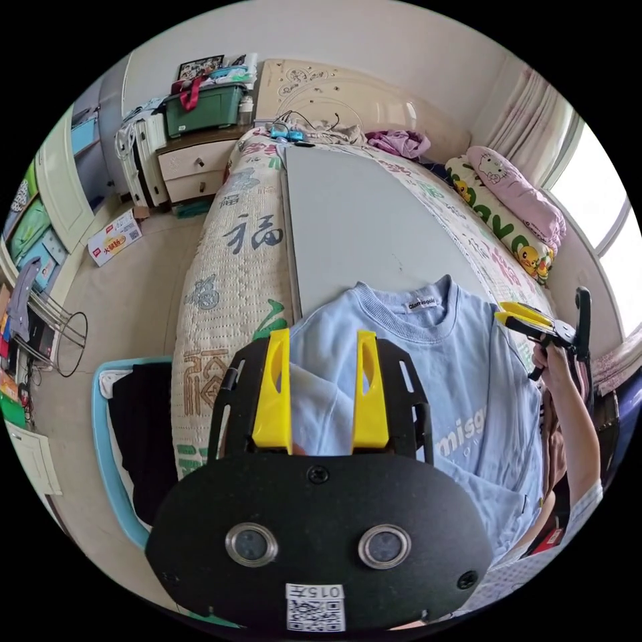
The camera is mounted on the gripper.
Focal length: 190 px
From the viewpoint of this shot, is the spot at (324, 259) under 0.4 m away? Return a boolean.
True
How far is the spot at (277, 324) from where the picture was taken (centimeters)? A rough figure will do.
Around 22 cm
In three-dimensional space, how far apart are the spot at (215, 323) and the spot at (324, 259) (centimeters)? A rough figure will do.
Around 18 cm
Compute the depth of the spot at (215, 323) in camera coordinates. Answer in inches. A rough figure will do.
Around 8 in
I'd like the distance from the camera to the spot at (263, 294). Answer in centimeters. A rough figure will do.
Around 24 cm
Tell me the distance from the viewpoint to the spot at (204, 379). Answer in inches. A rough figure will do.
Around 7 in
